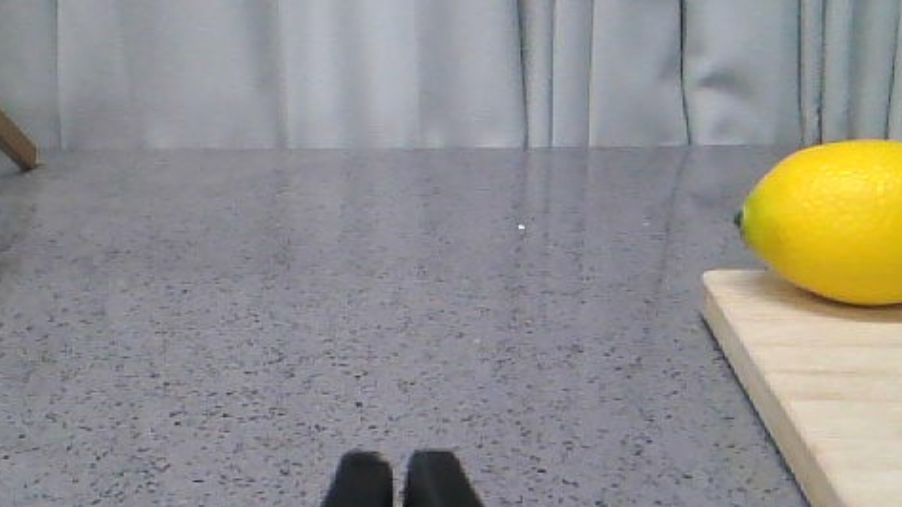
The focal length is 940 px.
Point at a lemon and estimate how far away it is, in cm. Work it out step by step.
Position in the image: (866, 222)
Endpoints: (865, 140), (865, 305)
Span in pixels = 305 - 140 = 165 px
True span ~ 6.3 cm
Depth = focal length * true span / span in pixels = 940 * 6.3 / 165 = 35.9 cm
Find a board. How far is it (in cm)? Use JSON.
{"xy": [895, 462], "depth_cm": 26.9}
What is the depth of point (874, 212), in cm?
34.4
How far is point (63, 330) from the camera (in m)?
0.419
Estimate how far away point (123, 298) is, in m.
0.454
